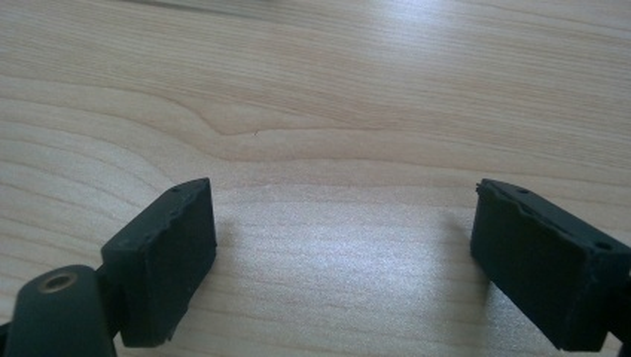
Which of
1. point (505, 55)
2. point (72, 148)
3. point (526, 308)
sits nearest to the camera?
point (526, 308)

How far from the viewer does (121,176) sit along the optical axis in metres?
0.12

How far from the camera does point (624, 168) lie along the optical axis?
11.9 centimetres

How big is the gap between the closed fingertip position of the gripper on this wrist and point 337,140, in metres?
0.02

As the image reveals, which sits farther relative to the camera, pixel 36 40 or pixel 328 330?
pixel 36 40

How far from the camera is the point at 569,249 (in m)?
0.06

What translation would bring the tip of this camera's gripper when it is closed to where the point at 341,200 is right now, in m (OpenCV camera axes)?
(0.000, 0.001, 0.000)

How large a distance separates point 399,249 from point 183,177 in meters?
0.08

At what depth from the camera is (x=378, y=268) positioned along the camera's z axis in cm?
10.2

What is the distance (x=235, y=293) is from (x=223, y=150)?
0.05 metres

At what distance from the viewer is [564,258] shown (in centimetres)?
6.2

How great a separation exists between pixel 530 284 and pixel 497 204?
19 millimetres

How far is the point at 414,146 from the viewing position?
12.3 cm

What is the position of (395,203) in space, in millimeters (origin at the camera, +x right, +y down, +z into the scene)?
(28, 9, 112)

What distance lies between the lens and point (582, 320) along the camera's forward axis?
0.06m

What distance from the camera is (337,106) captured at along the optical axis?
0.430ft

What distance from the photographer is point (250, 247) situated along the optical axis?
104mm

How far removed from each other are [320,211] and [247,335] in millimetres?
44

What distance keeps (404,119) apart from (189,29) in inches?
4.27

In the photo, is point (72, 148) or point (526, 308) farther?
point (72, 148)

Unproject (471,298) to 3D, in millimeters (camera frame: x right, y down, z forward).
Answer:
(47, 37, 98)

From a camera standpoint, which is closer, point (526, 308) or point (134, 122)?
point (526, 308)

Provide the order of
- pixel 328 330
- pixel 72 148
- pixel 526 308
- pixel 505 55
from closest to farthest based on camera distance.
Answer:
1. pixel 526 308
2. pixel 328 330
3. pixel 72 148
4. pixel 505 55

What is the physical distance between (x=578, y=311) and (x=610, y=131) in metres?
0.10

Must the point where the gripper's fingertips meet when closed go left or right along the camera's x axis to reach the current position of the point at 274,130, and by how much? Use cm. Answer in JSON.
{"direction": "left", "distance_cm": 2.4}

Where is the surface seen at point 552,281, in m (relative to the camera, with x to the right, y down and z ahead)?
(0.048, 0.021, 0.065)

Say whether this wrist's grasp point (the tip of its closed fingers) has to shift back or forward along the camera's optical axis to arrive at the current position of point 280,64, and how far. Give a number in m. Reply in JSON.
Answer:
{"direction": "forward", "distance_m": 0.029}
